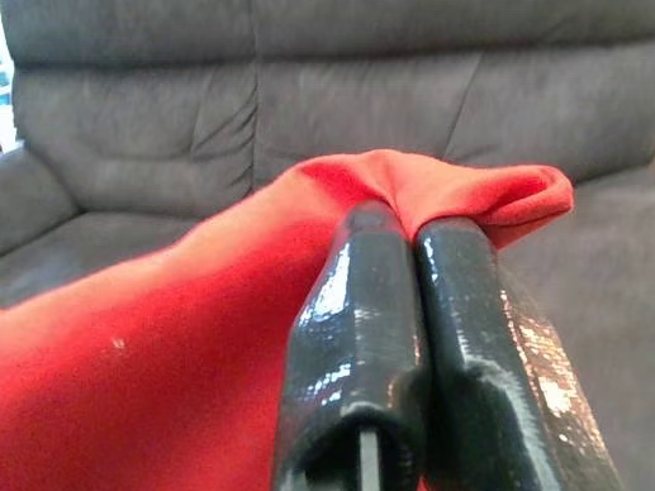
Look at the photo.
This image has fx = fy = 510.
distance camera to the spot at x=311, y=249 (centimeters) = 9.5
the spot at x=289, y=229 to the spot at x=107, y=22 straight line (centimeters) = 108.9
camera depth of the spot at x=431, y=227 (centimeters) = 7.4
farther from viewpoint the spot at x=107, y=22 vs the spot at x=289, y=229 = spot at x=107, y=22
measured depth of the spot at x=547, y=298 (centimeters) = 56.2
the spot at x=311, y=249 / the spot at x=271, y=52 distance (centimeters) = 91.7
